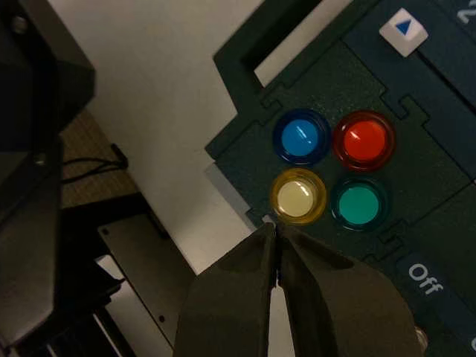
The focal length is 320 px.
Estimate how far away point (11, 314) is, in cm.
23.1
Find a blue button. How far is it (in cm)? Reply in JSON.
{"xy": [302, 137], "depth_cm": 17.3}
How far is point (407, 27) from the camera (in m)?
0.147
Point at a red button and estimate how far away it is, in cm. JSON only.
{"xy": [364, 140], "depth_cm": 16.3}
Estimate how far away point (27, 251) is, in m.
0.217
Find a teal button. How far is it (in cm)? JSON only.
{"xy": [357, 204], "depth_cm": 16.6}
